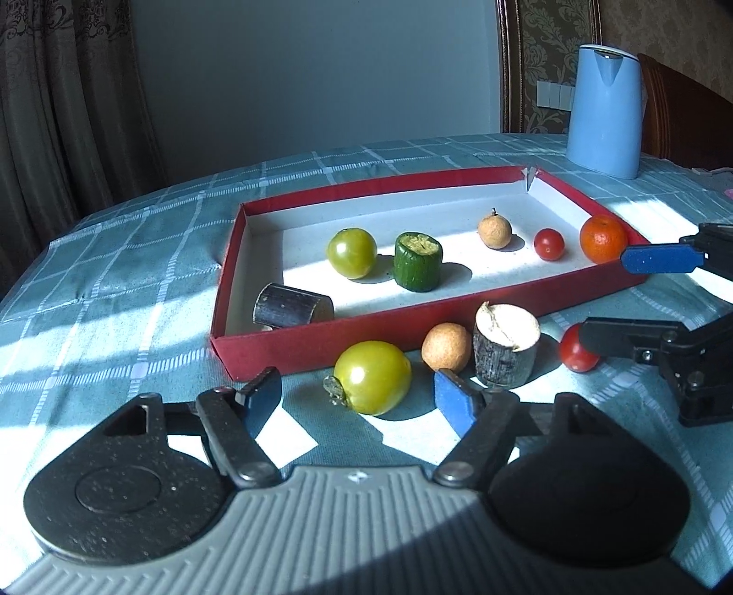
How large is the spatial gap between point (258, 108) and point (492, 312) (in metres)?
1.11

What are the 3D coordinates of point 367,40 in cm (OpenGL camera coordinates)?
(2.8, 78.9, -86.1)

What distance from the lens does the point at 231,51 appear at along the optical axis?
86.0cm

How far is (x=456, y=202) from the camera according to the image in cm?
33.4

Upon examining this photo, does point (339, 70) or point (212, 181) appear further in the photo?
point (339, 70)

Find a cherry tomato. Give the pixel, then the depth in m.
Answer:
(578,350), 0.149 m

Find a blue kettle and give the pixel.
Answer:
(605,110)

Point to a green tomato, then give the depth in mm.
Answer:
(352, 252), 224 mm

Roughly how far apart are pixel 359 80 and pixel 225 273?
99.6 centimetres

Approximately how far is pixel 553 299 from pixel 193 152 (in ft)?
4.07

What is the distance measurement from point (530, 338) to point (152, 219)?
45.6 cm

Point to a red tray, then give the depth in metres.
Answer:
[321, 341], 0.160 metres

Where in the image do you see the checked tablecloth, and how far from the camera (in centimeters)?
(115, 275), 28.4 centimeters

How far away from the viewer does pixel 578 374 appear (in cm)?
15.6

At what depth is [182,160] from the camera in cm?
107.4

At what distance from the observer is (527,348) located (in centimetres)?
14.2

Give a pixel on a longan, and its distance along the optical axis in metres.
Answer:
[495,232], 0.250 metres

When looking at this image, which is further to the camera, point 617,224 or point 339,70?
point 339,70

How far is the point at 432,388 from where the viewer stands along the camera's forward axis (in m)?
0.16

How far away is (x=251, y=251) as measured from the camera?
286 millimetres

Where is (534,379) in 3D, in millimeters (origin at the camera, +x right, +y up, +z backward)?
(93, -46, -160)

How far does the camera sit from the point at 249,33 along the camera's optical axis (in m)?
0.83

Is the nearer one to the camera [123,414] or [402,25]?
[123,414]
